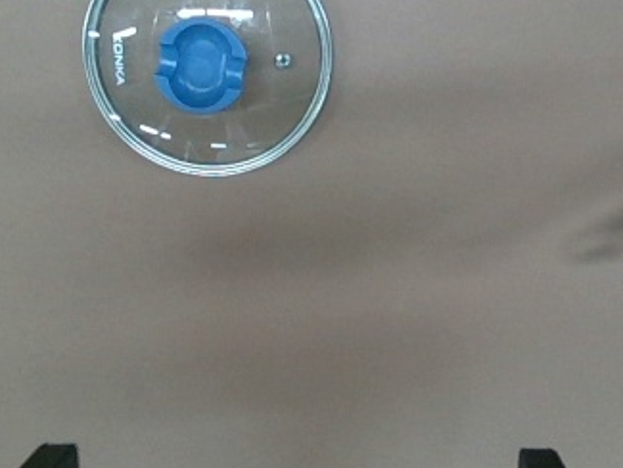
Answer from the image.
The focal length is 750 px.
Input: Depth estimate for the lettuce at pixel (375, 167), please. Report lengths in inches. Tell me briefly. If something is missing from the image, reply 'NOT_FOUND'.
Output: NOT_FOUND
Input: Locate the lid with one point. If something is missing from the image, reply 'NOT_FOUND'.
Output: (207, 48)
